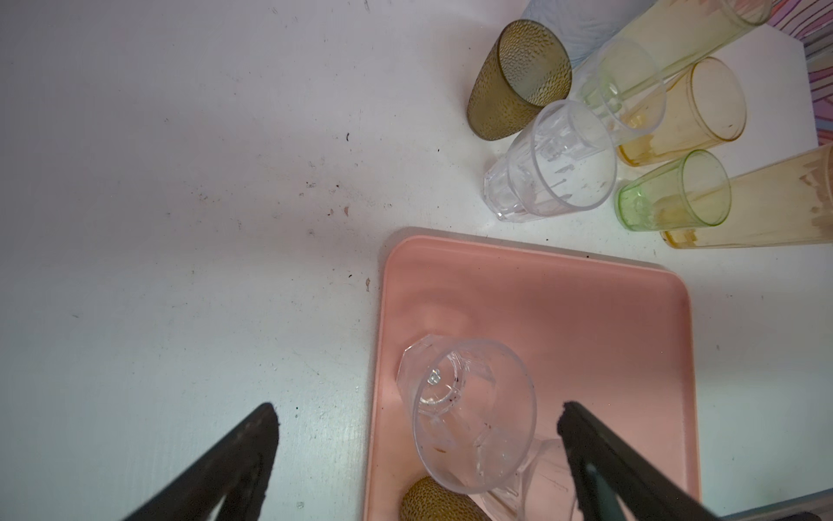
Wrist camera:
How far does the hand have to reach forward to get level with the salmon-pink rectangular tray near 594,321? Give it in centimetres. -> 19.6 centimetres
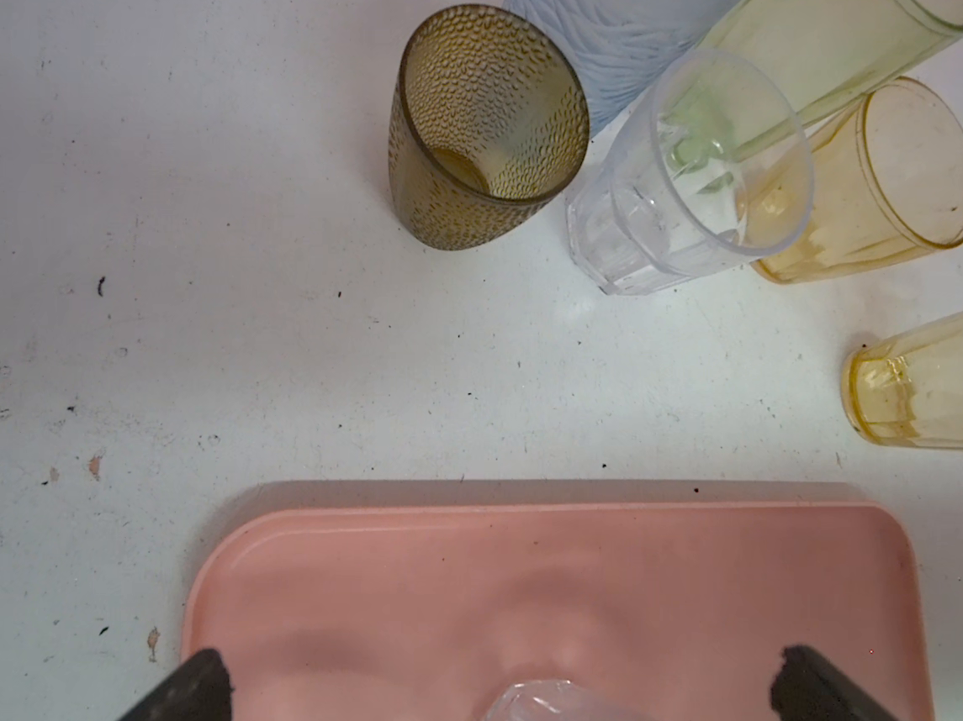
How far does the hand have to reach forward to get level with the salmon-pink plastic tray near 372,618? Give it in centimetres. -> 10.2 centimetres
